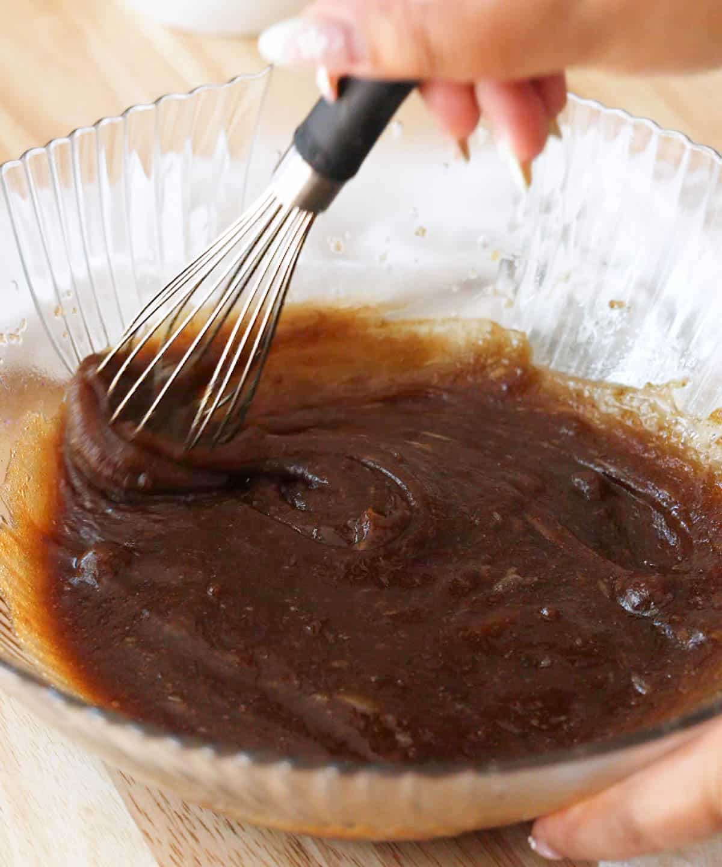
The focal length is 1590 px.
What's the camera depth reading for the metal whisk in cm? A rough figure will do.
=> 49 cm.
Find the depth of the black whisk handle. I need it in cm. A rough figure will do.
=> 44 cm.
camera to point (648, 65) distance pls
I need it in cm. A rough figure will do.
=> 42 cm.
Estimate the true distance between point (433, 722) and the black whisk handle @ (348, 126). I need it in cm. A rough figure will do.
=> 17 cm.
